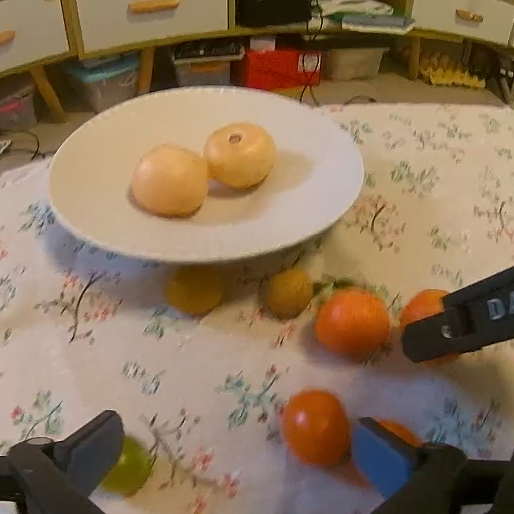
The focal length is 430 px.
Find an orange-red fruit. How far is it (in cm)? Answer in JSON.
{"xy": [317, 427], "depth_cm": 18.0}
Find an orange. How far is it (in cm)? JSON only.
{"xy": [420, 304], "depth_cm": 18.9}
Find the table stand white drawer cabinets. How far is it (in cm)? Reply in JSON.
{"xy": [152, 2], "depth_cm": 78.3}
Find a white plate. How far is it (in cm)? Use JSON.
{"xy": [308, 215], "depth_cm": 24.5}
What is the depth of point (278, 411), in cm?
20.9
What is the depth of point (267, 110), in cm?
32.0
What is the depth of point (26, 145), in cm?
93.3
